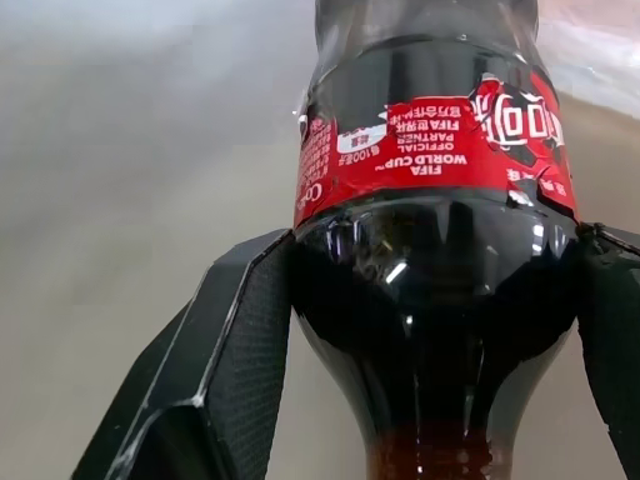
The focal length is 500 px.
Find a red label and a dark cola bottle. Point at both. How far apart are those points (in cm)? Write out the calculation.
Red label: at (494, 139), depth: about 8.5 cm
Dark cola bottle: at (433, 279), depth: about 7.6 cm
Gap in the image plane: about 2.5 cm
Depth gap = 8.5 - 7.6 = 0.9 cm
Straight-line distance = sqrt(gap in the image plane^2 + depth gap^2) = sqrt(2.5^2 + 0.9^2) = 2.7 cm
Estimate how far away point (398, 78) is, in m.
0.090
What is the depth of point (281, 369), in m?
0.088
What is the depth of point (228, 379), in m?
0.062
